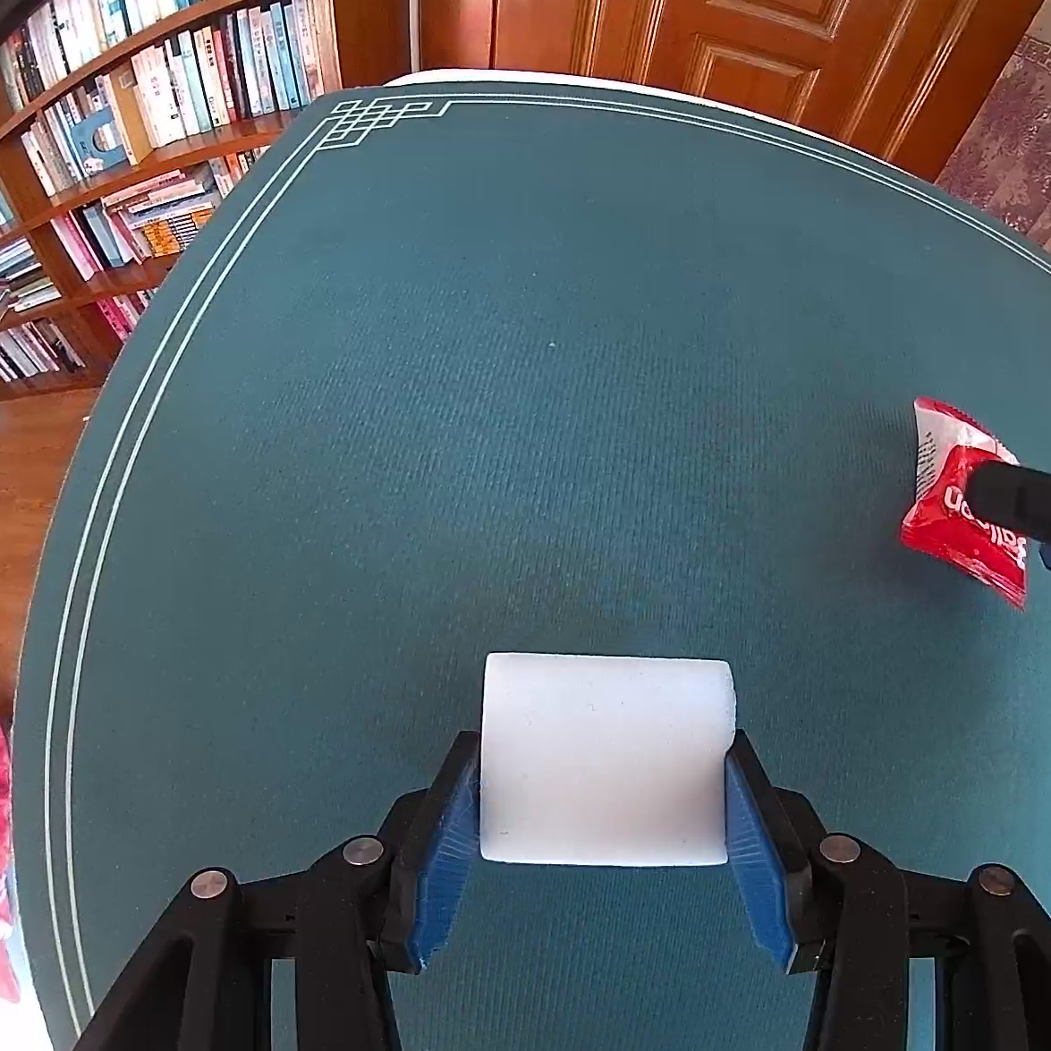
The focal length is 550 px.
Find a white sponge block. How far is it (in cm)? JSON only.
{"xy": [604, 756], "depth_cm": 10.4}
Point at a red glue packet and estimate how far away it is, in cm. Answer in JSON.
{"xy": [937, 526], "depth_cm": 15.6}
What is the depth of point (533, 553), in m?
0.16
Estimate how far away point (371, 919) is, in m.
0.07
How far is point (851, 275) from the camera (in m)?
0.22
